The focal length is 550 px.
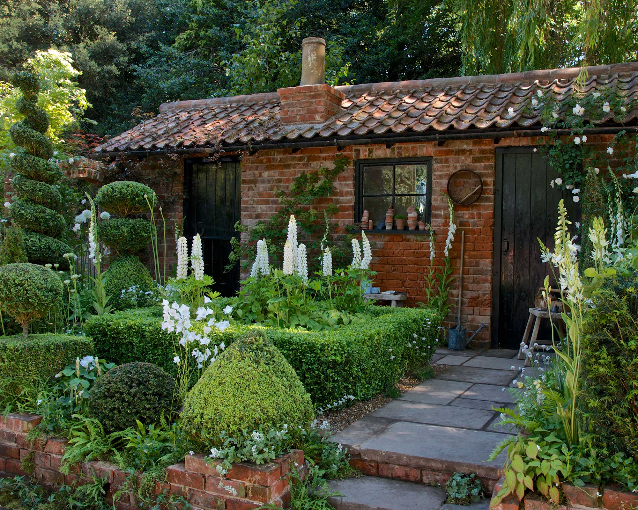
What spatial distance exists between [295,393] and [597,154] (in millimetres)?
4913

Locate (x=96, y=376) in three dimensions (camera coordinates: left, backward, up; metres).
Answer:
(1.61, -4.01, -0.88)

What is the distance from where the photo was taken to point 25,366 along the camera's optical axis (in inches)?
149

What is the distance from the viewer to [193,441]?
9.46ft

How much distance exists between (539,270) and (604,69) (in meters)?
2.83

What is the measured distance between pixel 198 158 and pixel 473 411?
605 cm

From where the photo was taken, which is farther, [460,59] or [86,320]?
[460,59]

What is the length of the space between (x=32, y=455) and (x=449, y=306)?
15.8 ft

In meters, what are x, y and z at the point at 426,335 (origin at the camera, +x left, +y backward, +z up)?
(-1.04, -5.31, -0.77)

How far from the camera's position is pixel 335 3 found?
1631 cm

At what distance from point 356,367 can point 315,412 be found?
43 centimetres

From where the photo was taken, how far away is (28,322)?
158 inches

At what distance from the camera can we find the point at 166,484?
2881 mm

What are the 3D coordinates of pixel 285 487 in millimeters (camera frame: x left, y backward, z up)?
(166, -2730, -1146)

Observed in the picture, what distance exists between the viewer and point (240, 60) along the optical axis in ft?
43.6

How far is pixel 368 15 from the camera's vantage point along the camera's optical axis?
52.1 ft

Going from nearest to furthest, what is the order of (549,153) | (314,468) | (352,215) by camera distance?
(314,468) → (549,153) → (352,215)

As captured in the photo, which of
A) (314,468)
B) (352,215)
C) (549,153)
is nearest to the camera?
(314,468)

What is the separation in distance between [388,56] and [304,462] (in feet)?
46.5

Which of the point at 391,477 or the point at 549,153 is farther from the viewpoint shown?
the point at 549,153

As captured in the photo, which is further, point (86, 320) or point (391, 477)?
point (86, 320)

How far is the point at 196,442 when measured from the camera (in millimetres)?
2861

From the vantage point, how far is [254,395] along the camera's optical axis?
2.79 m
